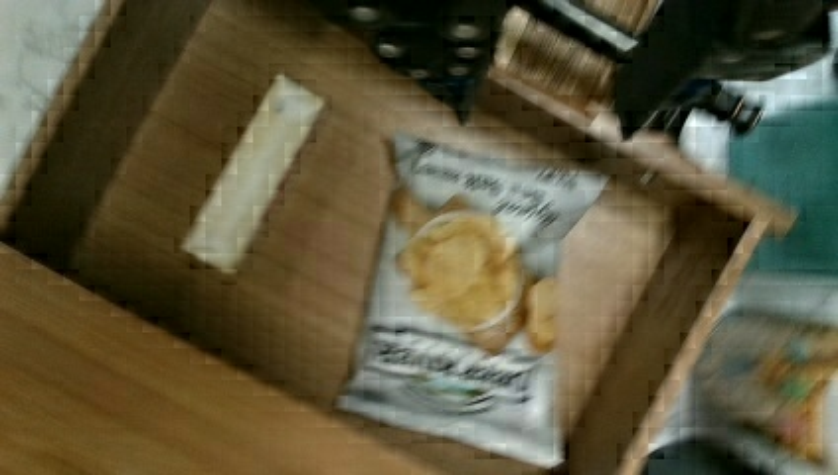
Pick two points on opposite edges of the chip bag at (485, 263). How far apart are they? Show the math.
Physical span ≈ 16.9 cm
Opposite edges: (448, 437), (508, 160)
Apparent span = √((508 − 448)² + (437 − 160)²) = 283 px
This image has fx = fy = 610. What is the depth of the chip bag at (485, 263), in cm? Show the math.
Depth = focal length × physical span ÷ apparent span = 610 × 16.9 ÷ 283 = 36.4 cm
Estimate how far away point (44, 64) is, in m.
0.416
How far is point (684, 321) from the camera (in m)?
0.325
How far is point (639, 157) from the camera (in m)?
0.316
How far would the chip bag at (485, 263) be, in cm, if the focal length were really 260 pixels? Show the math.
Depth = focal length × physical span ÷ apparent span = 260 × 16.9 ÷ 283 = 15.5 cm
